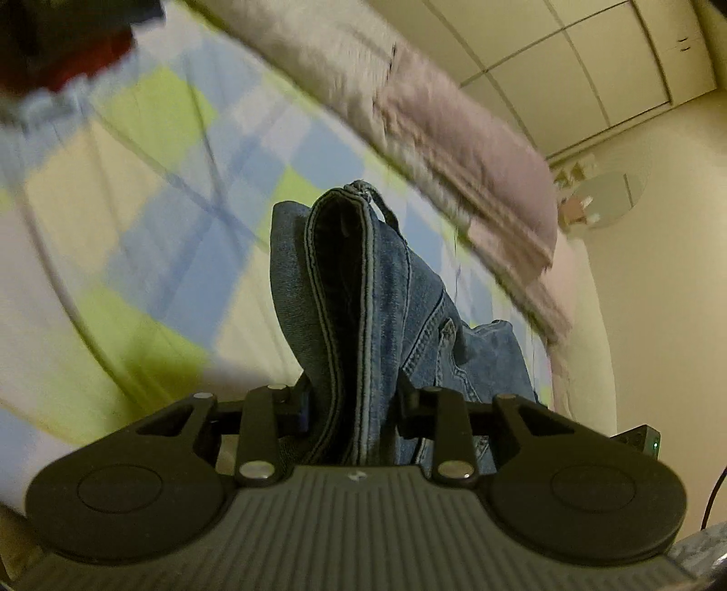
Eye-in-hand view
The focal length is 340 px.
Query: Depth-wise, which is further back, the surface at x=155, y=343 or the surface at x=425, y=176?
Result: surface at x=425, y=176
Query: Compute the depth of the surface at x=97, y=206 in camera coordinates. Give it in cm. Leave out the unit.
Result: 26.7
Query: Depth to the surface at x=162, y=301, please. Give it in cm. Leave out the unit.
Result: 30.5
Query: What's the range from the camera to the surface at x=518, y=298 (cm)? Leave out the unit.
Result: 109.6
